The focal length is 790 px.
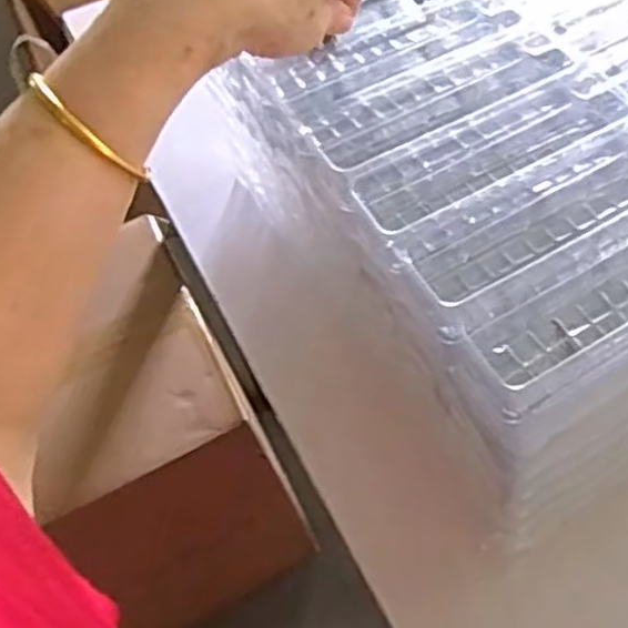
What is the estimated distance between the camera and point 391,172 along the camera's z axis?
458mm

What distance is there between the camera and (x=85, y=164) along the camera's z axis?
37.3cm

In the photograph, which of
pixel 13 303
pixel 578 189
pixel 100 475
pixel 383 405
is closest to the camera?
pixel 13 303

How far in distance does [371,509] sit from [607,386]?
0.186m

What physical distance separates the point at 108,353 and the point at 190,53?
0.647 meters

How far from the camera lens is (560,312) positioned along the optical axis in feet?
1.268

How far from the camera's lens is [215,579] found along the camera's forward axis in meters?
1.168

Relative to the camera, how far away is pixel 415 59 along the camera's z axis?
505 millimetres

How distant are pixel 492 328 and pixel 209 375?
0.601 m

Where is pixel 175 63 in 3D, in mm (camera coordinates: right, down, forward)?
(-61, -115, 370)

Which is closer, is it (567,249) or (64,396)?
(567,249)

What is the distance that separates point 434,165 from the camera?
45.5 centimetres

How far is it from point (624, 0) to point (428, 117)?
0.183 m

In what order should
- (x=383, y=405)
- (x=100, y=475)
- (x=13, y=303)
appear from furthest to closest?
(x=100, y=475), (x=383, y=405), (x=13, y=303)

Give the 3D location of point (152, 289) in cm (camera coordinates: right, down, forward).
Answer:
(-19.5, -3.4, 104.5)

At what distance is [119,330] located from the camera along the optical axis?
1009 mm

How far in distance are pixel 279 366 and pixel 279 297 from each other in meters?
0.057

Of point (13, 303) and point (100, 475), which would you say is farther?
point (100, 475)

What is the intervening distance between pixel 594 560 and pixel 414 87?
1.071 feet

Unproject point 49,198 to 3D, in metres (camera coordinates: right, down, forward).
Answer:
(-0.111, -0.051, 0.364)

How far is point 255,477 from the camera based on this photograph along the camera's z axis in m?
1.174

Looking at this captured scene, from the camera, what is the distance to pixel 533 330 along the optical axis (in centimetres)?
38.6
